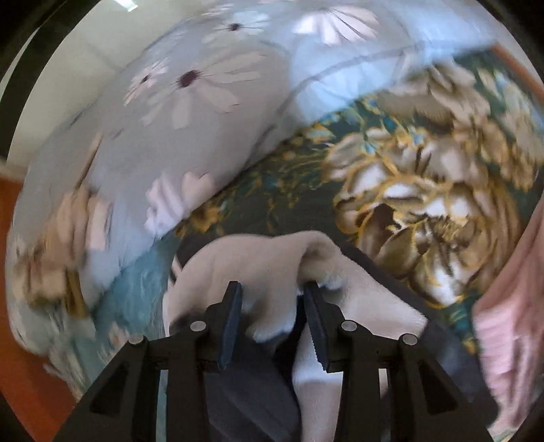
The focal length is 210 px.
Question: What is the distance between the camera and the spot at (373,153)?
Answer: ~18.9 centimeters.

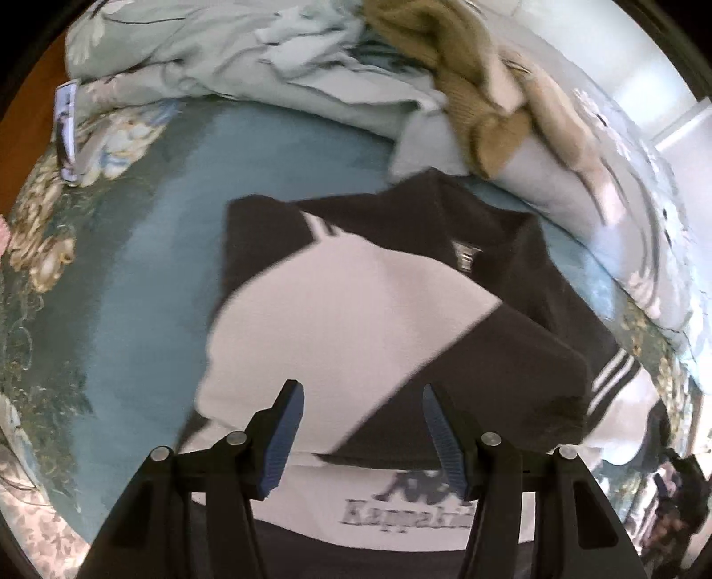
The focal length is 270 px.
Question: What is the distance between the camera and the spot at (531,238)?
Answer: ~22.5 centimeters.

